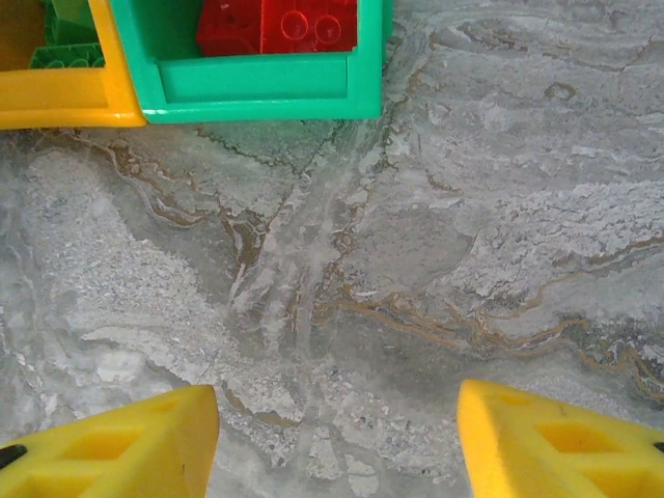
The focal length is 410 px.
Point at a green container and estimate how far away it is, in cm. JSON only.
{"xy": [183, 87], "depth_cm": 19.4}
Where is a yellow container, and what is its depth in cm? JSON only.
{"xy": [90, 95], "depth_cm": 20.4}
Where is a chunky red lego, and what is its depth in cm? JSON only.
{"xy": [294, 25], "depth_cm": 19.5}
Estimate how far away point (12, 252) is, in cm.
22.8
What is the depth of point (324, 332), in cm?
18.5
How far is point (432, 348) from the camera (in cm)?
17.5
